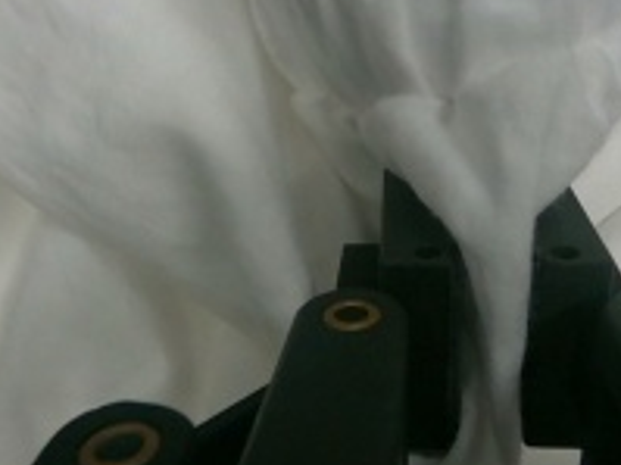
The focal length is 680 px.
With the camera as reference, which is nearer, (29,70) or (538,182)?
(538,182)

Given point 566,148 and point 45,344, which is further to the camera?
point 45,344

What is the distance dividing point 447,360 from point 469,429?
11 mm

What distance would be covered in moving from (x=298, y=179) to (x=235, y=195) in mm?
11

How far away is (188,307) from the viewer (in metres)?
0.128

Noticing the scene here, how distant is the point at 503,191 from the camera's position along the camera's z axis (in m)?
0.081

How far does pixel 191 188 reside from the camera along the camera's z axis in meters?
0.120

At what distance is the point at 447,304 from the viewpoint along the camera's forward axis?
0.077 meters

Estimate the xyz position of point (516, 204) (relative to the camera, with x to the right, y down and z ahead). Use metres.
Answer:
(0.025, -0.003, 0.080)

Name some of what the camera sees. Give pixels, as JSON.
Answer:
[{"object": "band", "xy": [475, 1]}]

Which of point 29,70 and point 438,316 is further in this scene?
point 29,70

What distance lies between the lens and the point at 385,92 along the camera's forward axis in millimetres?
89

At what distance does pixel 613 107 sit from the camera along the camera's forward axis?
0.089 meters

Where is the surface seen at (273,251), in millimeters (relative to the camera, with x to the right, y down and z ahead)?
(-6, 3, 116)

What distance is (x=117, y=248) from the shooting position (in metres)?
0.127

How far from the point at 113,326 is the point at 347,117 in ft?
0.195

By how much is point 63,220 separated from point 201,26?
4.4cm

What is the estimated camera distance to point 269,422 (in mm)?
60
